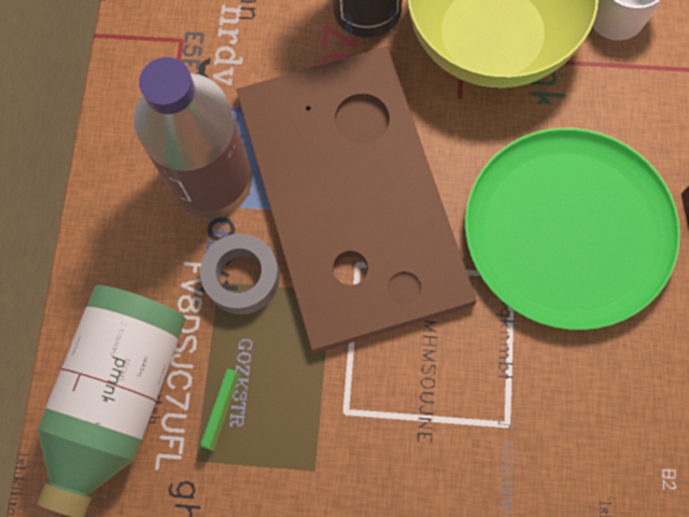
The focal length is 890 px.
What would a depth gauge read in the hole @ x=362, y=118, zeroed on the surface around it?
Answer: 0.008 m
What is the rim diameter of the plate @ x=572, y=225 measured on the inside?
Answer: 0.144 m
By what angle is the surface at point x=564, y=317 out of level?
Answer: 23 degrees
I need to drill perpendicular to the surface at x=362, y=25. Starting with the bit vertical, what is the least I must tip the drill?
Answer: 90 degrees
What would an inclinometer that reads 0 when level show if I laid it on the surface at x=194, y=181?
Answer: 90 degrees
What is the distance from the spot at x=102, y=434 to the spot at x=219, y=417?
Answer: 0.077 m
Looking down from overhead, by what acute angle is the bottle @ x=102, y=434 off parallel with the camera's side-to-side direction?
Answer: 73 degrees
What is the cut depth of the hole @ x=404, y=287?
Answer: 0.003 m
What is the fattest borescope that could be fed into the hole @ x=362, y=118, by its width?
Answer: 0.040 m
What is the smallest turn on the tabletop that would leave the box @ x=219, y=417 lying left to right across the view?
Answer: 73 degrees
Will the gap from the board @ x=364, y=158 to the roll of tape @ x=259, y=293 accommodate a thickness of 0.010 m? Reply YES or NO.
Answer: NO
